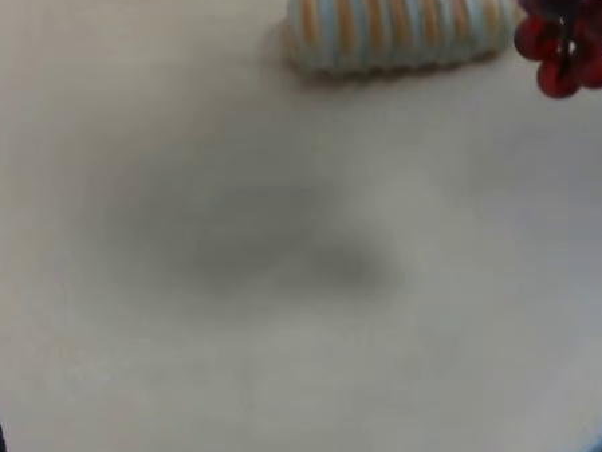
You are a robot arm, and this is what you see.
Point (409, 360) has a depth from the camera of 15.2 inches.
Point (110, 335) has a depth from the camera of 15.7 inches.
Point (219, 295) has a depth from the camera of 16.1 inches.
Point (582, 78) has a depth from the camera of 12.3 inches.
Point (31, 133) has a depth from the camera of 18.6 inches.
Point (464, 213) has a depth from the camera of 17.0 inches.
